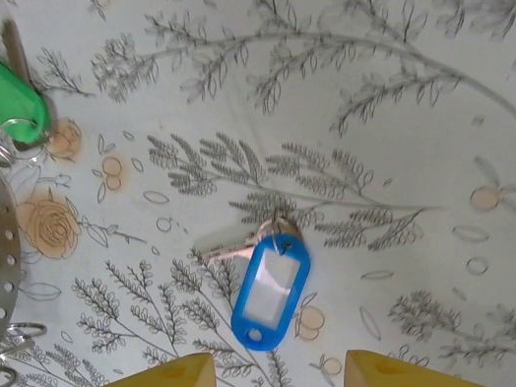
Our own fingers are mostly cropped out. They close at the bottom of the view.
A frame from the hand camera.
1. how much do i slide the jaws over and up or down so they're lined up on the green-tagged key @ (1, 92)
Tell me briefly.
4.5 inches to the left and 2.2 inches up, roughly.
2. If I'm looking through this camera, how far away is the green-tagged key @ (1, 92)? Answer in a sentence.
I'd estimate 6.2 inches.
3. Looking at the image, how far left or right of the fingertips is the blue-tagged key @ (271, 289)? Answer in a sentence.
It's 0.1 inches to the left.
4. What forward distance along the gripper's axis separates the fingertips from the blue-tagged key @ (271, 289)? Tell me briefly.
2.1 inches ahead.
